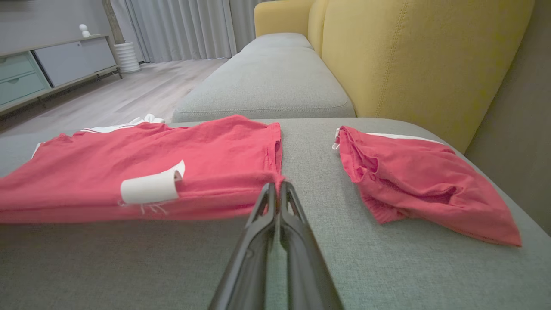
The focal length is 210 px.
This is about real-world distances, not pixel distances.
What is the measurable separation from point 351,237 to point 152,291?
0.177m

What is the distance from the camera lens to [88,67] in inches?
85.35

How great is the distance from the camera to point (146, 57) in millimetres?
3463

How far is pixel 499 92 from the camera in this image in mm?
493

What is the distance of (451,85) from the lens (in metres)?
0.477

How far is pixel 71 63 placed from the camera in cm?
196.6

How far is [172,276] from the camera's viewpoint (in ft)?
0.577

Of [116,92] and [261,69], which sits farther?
[116,92]

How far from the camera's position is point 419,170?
0.207 m

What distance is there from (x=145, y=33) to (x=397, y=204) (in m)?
4.367

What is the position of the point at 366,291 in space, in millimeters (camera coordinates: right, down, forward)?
(71, 93, 163)

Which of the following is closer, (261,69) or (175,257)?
(175,257)

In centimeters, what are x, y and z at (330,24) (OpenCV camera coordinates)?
(29.1, -77.8, 110.0)

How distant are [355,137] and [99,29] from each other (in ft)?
12.527

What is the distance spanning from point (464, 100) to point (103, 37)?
10.959 feet

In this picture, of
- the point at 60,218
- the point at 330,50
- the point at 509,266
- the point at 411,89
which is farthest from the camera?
the point at 330,50

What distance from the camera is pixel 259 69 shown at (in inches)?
32.62

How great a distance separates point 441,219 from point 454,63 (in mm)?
459

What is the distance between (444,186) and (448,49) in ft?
1.396

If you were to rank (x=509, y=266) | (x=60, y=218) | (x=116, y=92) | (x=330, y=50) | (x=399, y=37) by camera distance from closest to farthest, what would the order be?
1. (x=509, y=266)
2. (x=60, y=218)
3. (x=399, y=37)
4. (x=330, y=50)
5. (x=116, y=92)

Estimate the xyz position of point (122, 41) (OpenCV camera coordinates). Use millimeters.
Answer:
(-2070, -1771, 2786)

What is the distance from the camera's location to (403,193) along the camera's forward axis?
0.194 metres

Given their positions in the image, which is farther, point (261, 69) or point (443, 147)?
point (261, 69)
